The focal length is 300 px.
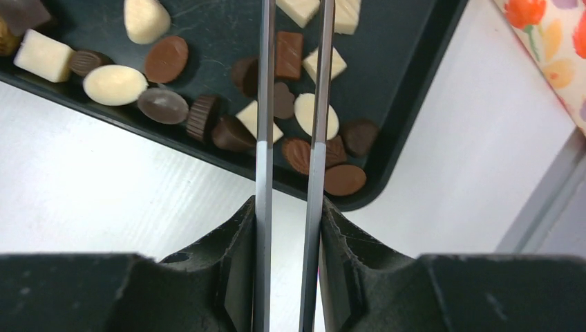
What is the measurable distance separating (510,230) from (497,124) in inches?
4.07

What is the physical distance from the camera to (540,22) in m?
0.232

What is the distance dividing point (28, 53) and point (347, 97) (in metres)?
0.229

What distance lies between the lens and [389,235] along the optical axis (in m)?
0.267

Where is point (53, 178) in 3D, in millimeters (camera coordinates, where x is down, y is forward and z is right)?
(9, 228, -183)

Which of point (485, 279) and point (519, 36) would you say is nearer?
point (485, 279)

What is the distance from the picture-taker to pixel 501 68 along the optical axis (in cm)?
26.0

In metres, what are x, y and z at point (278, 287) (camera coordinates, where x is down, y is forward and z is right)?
(0.105, 0.260, -0.011)

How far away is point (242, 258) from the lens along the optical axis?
8.9cm

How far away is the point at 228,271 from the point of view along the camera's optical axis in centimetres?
6.9

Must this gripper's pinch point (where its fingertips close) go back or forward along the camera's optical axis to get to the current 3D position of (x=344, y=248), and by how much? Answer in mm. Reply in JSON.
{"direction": "back", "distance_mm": 69}

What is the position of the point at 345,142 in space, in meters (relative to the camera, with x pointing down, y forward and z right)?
(-0.019, 0.236, 0.043)

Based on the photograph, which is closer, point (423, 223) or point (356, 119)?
point (356, 119)

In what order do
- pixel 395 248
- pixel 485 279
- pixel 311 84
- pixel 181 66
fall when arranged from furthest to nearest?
pixel 395 248 → pixel 311 84 → pixel 181 66 → pixel 485 279

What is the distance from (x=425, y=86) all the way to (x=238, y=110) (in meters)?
0.146

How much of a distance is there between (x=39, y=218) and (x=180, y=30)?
0.598 ft

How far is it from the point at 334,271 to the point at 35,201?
0.255m

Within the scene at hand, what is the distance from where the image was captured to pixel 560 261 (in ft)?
0.112

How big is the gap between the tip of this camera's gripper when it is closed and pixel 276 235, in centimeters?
11.3

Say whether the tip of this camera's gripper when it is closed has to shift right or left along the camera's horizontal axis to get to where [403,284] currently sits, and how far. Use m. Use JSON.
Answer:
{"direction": "right", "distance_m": 0.017}

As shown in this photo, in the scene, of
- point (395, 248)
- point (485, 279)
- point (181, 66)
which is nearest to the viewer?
point (485, 279)

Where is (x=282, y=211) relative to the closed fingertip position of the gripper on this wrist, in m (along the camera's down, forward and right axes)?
(0.021, 0.102, -0.006)

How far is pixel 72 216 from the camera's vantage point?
23.3cm

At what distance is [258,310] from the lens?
0.111m

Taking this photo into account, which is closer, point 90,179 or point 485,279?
point 485,279

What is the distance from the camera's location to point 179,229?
0.244 m

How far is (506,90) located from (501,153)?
5.6 cm
